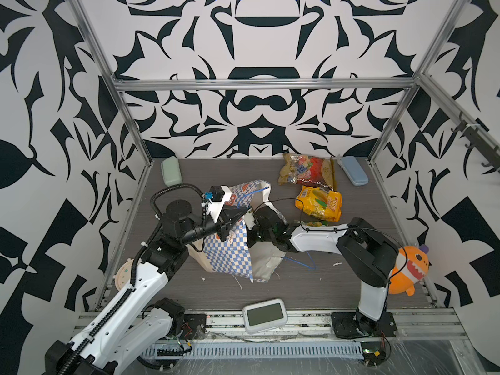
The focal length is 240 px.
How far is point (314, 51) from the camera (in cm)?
87.9
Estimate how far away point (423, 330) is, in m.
0.752
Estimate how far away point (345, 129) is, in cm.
114.8
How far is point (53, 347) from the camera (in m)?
0.393
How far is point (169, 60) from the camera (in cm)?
89.4
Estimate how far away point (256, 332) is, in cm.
72.6
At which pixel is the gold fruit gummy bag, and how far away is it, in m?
(304, 170), 1.111 m
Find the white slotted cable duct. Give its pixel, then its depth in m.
(239, 350), 0.717 m
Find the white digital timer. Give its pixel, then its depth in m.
(258, 317), 0.735 m
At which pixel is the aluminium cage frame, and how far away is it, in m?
(429, 342), 0.737 m
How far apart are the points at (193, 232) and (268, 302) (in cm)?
37.6
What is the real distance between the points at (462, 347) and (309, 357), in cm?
46.9
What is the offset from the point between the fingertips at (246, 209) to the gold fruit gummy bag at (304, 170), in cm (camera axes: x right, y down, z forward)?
26.6, -13.7, 43.7
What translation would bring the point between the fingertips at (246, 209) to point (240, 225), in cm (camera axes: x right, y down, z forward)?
-1.7, 4.3, -0.8
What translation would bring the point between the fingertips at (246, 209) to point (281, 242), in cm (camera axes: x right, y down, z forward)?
10.3, 9.8, 2.6
